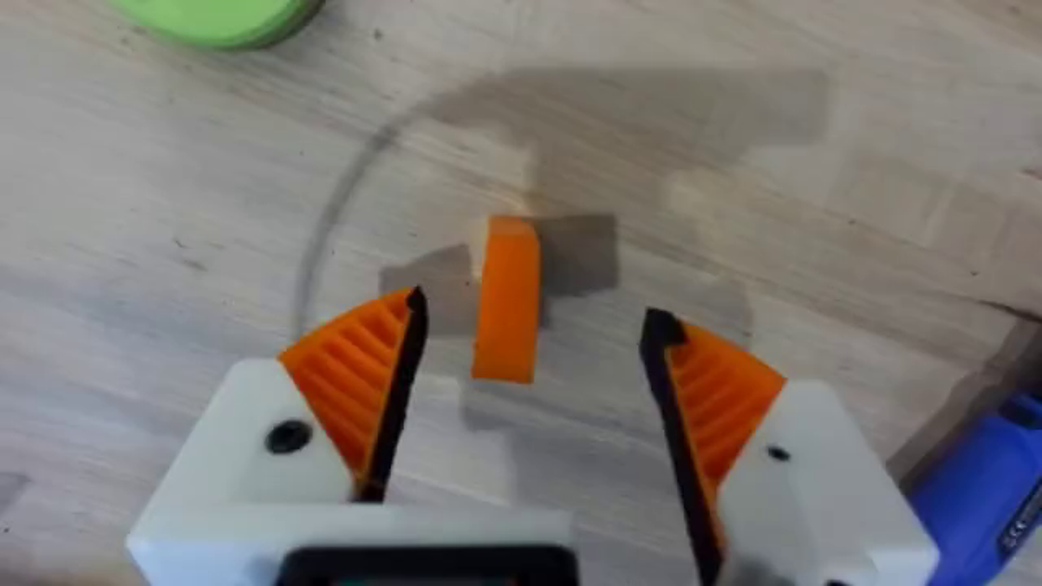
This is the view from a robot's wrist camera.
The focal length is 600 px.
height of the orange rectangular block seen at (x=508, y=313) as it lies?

8.6 centimeters

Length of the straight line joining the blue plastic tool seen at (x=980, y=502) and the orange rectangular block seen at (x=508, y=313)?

24.1 centimeters

